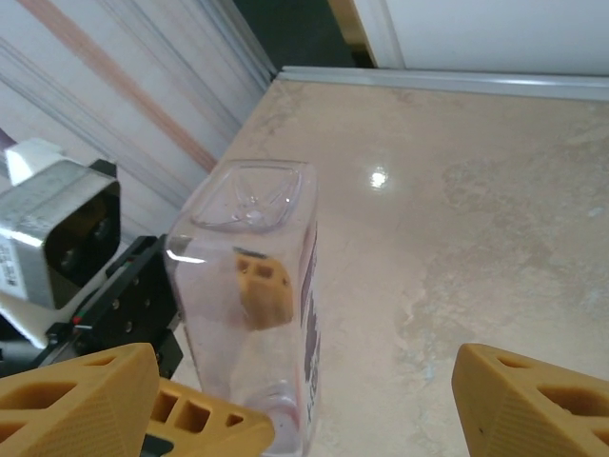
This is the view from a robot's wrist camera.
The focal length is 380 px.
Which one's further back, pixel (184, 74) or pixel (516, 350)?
pixel (184, 74)
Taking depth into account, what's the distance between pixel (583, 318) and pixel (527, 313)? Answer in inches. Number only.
2
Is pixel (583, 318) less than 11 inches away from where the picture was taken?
no
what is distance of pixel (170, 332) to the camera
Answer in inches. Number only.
8
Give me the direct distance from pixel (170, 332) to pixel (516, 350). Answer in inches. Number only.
14
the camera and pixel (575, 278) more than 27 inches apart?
no
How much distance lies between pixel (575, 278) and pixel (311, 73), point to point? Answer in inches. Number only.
24
